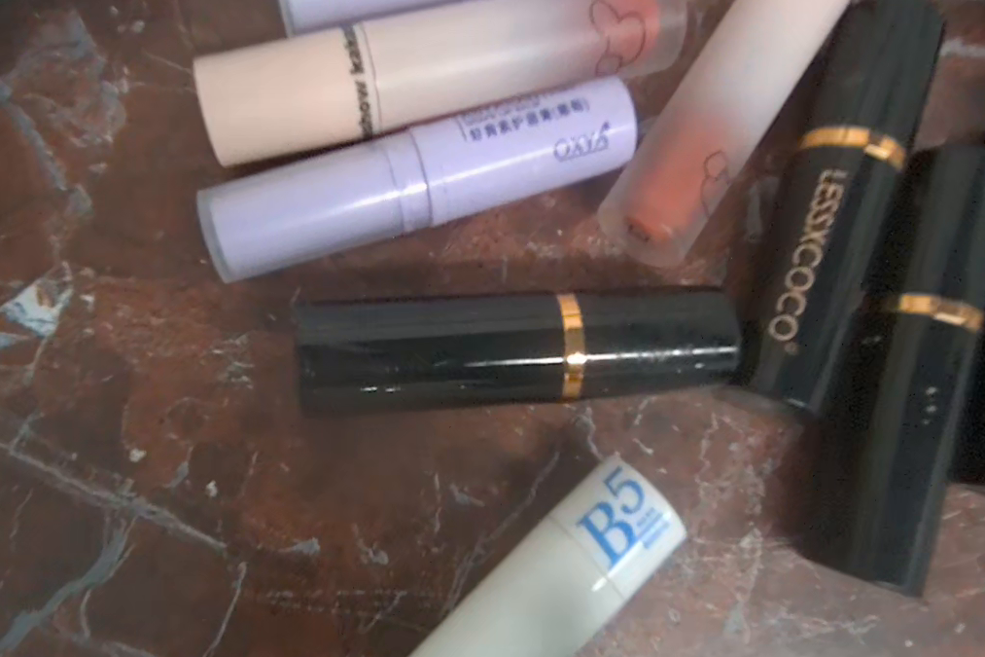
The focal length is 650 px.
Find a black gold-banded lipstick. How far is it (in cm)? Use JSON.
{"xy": [510, 347], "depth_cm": 11.4}
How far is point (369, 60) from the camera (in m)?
0.116
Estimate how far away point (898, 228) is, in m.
0.129
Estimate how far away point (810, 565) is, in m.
0.134
